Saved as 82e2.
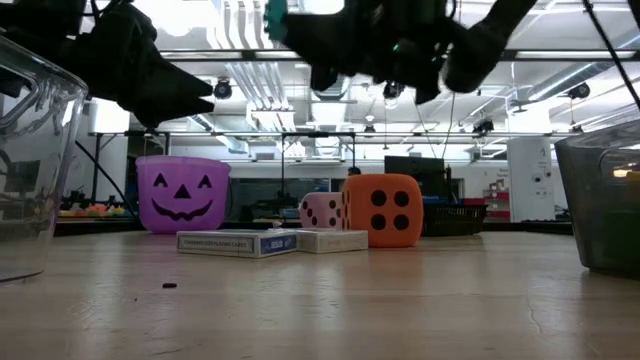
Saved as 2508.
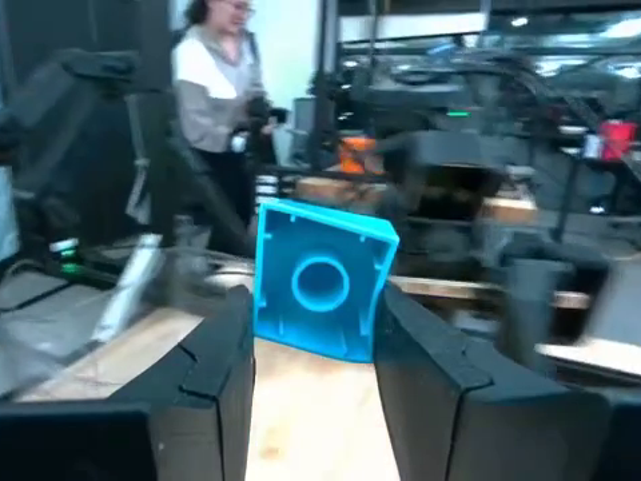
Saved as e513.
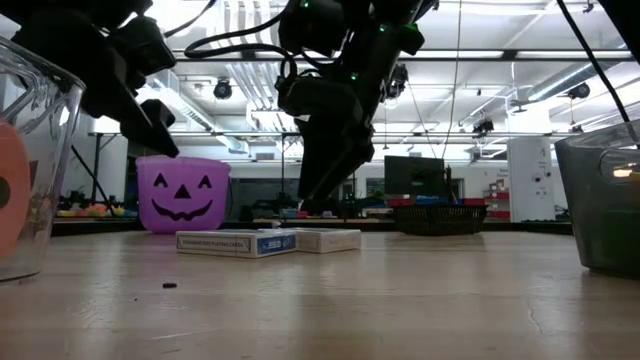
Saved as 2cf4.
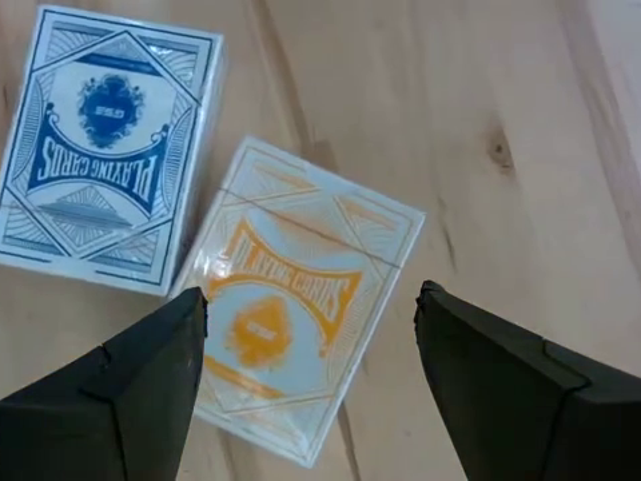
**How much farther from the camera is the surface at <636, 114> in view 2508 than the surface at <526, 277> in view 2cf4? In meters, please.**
3.623 m

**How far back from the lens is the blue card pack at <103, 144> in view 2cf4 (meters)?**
Approx. 0.139 m

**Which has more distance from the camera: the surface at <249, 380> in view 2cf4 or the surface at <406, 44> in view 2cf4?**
The surface at <406, 44> in view 2cf4

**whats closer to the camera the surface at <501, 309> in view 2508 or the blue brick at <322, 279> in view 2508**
The blue brick at <322, 279> in view 2508

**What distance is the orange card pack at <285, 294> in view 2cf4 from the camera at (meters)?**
Approx. 0.141 m

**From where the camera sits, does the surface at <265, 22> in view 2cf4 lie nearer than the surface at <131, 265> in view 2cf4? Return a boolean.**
False

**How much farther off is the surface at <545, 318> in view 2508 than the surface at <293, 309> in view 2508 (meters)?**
Approx. 0.136 m

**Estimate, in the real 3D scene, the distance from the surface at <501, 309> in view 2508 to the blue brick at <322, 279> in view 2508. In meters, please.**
Approx. 0.177 m

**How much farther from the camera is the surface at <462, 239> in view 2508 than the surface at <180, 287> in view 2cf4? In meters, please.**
0.126 m

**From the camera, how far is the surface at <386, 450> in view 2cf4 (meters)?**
Approx. 0.160 m

